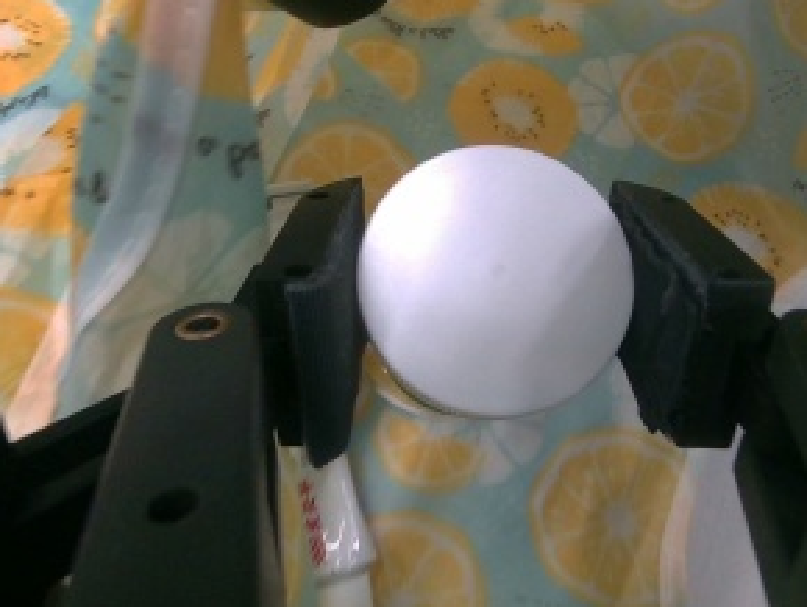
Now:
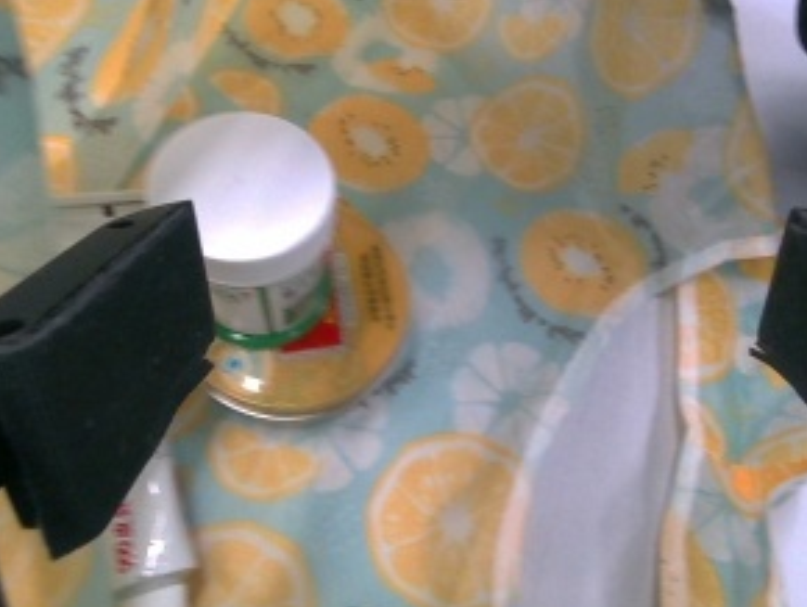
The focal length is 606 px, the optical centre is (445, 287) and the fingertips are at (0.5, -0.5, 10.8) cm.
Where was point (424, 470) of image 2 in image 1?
[584, 465]
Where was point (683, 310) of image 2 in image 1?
out of view
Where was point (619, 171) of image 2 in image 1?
[797, 144]
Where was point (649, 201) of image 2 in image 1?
out of view
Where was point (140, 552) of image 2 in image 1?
[331, 547]
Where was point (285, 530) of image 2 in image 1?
[451, 520]
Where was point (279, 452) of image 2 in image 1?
[442, 444]
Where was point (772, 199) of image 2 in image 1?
out of view
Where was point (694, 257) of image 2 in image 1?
out of view
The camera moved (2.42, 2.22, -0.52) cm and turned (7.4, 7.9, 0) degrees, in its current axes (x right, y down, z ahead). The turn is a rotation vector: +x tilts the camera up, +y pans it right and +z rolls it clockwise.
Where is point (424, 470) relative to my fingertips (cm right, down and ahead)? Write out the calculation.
In image 1: (584, 465)
Lens distortion: small
Without the rotation = (584, 465) rotated by (-7.4, -7.9, 0) degrees = (503, 549)
Shift in x = 503 - 424 = 79 px
Pixels from centre = 503 - 445 = 58 px
Depth = (focal length * move right - pixels from centre * move ahead) / shift = (606 * 2.42 - 58 * (-0.52)) / 79 = (1466.52 - (-30.16)) / 79 = 1496.68 / 79 = 18.9 cm
Right of the camera = (x - centre x) * depth / focal length = (424 - 445) * 18.9 / 606 = -0.7 cm
Down from the camera = (y - centre y) * depth / focal length = (470 - 287) * 18.9 / 606 = 5.7 cm
Offset = (right, down, depth) - fingertips = (-0.7, 5.7, 18.9) - (0.5, -0.5, 10.8) = (-1.2, 6.2, 8.1) cm
Between the fingers? no
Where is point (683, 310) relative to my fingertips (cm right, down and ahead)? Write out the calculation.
In image 1: out of view, so can't triangulate
Estimated depth ~ 22.3 cm
Right of the camera = (x - centre x) * depth / focal length = (683 - 445) * 22.3 / 606 = 8.8 cm
Down from the camera = (y - centre y) * depth / focal length = (310 - 287) * 22.3 / 606 = 0.8 cm
Offset = (right, down, depth) - fingertips = (8.8, 0.8, 22.3) - (0.5, -0.5, 10.8) = (8.3, 1.3, 11.5) cm
Between the fingers? no
